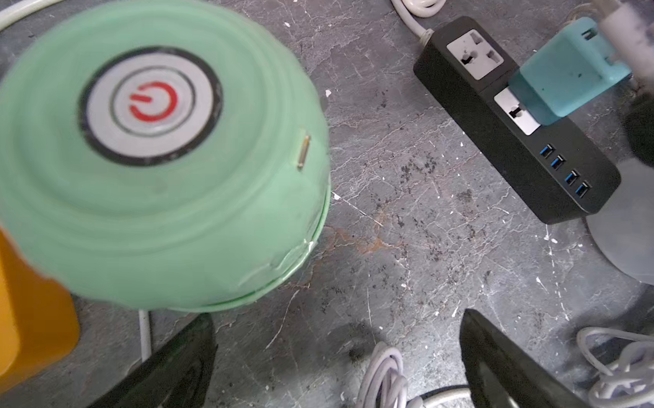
Relative to the mint green grinder located at (x=151, y=156), how far back does the surface at (x=430, y=381) sit?
9.7 cm
Relative to the surface at (x=113, y=36), how far back does the surface at (x=604, y=262) sit?
11.7 cm
Relative to the surface at (x=268, y=340), how far back does the surface at (x=383, y=63) sit?
5.5 cm
Let me know the depth of the surface at (x=239, y=323).
15.1 cm
Under 9.3 cm from the camera, the surface at (x=232, y=394)? (Y/N)
N
I'd like to know the distance between the mint green grinder located at (x=151, y=156) and the surface at (x=604, y=262).
27.5 cm
